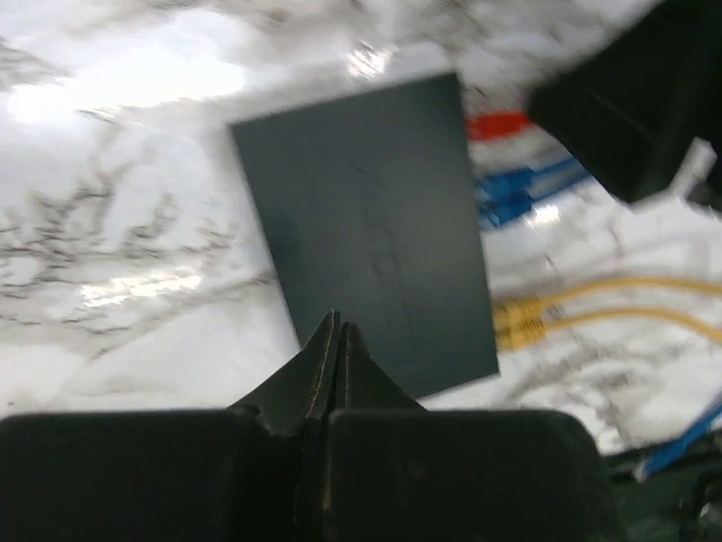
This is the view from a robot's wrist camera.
The point at (364, 178) is at a depth of 0.196 m.
The vector from the point at (535, 290) to the point at (653, 408) has a length of 0.146 m.
The point at (492, 177) has a depth from the camera of 0.227 m.
